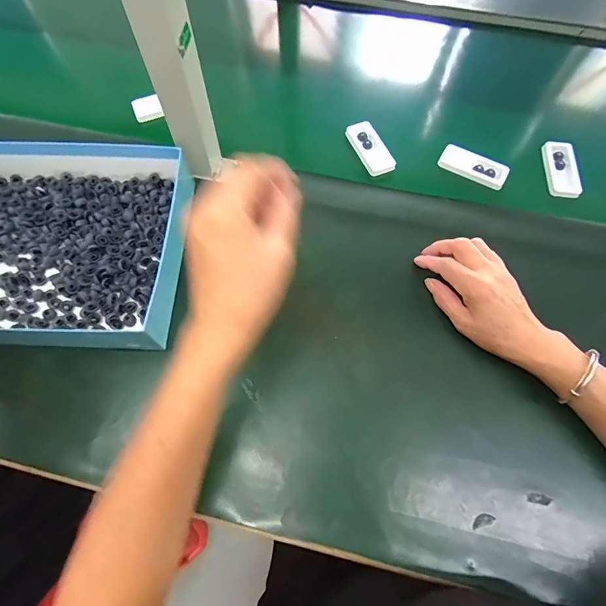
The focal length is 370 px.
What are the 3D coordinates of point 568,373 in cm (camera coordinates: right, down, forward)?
(23.5, 6.2, 32.8)

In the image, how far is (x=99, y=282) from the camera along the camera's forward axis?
40.1 centimetres

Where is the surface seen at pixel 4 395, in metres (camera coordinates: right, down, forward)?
(-0.290, 0.090, 0.360)

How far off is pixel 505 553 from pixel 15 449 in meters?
0.44

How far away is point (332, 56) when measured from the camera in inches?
94.61

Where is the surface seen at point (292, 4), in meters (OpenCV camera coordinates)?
(-0.020, -0.548, 0.681)

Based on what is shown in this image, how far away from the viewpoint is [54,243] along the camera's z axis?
421 millimetres

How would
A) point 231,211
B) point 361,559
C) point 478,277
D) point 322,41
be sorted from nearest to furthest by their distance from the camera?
point 231,211 < point 361,559 < point 478,277 < point 322,41

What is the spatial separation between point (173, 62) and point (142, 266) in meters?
0.20

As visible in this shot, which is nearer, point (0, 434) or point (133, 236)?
point (0, 434)

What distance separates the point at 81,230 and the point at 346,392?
370 mm

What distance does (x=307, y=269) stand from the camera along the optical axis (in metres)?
0.47

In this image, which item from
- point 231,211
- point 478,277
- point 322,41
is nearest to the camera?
point 231,211

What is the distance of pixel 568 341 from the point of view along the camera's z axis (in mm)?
350

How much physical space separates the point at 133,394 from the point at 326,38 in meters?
2.55

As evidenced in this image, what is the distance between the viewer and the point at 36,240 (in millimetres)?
423

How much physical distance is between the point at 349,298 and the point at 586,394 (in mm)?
253

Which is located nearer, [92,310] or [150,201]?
[92,310]

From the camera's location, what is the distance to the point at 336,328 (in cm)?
47.7

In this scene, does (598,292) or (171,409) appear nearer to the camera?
(171,409)

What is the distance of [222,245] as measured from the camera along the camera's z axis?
23.2 centimetres

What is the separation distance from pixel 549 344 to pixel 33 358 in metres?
0.50

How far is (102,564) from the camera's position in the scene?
22.2 cm
